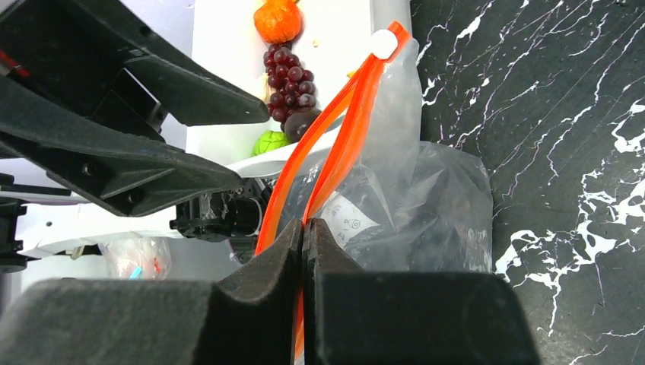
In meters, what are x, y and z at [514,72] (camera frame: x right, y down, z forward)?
(0.190, -0.112, 0.324)

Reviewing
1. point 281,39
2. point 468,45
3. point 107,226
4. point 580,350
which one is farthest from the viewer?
point 281,39

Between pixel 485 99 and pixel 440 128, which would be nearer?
pixel 485 99

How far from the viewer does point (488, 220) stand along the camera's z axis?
32.0cm

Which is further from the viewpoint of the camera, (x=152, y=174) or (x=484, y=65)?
(x=484, y=65)

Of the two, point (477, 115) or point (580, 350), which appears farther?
point (477, 115)

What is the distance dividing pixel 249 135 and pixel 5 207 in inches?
12.78

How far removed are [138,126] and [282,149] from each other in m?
0.14

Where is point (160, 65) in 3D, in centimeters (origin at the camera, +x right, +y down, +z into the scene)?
(-9.0, -6.7, 18.2)

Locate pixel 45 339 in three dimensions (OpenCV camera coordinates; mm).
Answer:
(-26, 14, 30)

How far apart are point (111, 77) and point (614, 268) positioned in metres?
0.38

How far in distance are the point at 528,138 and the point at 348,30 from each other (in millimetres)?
292

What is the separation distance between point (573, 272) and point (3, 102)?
1.260 ft

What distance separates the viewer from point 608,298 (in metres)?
0.26

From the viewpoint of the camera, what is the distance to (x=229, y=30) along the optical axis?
20.71 inches

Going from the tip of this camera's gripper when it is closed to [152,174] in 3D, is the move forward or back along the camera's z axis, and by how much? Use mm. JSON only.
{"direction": "forward", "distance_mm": 26}

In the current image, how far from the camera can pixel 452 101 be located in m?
0.36

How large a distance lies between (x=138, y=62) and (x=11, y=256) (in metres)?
0.39

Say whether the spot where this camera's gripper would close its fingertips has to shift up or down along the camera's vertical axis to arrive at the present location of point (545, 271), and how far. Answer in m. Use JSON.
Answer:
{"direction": "down", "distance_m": 0.058}

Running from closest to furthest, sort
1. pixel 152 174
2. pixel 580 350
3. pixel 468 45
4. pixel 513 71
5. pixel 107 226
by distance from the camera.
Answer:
pixel 152 174 < pixel 580 350 < pixel 513 71 < pixel 468 45 < pixel 107 226

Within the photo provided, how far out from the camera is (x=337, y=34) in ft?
1.61

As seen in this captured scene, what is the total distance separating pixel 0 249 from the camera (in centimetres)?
39.7

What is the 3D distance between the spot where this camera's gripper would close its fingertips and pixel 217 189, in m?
0.06

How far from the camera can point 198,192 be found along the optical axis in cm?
18.8

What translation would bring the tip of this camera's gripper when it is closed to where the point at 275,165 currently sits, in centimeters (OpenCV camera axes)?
(-4.3, -3.9, 20.7)

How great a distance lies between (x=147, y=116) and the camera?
215 millimetres

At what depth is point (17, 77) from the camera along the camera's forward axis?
0.15 meters
